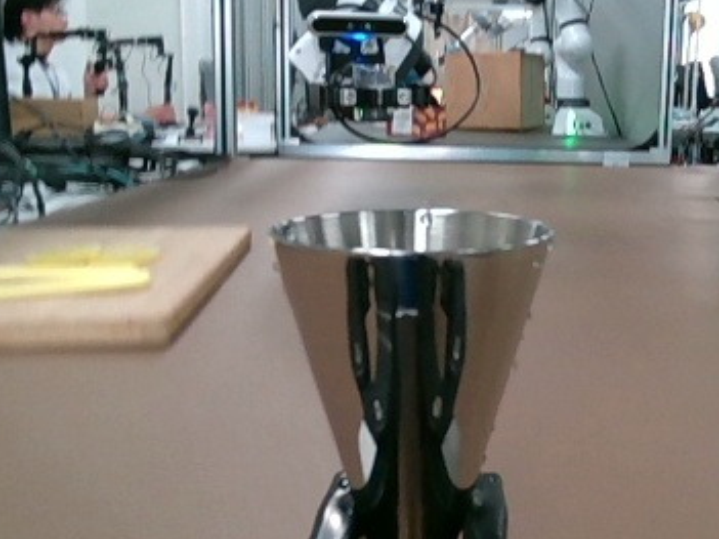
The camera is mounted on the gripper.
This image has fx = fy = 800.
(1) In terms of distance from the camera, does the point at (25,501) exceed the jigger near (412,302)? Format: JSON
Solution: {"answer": true}
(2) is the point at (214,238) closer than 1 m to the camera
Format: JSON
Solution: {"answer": true}
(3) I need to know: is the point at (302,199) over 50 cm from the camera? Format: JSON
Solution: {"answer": true}
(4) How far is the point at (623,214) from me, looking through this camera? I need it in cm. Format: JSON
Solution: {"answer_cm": 104}
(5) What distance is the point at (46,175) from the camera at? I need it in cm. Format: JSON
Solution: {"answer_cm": 129}
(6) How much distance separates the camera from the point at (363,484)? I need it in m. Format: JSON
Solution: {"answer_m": 0.13}
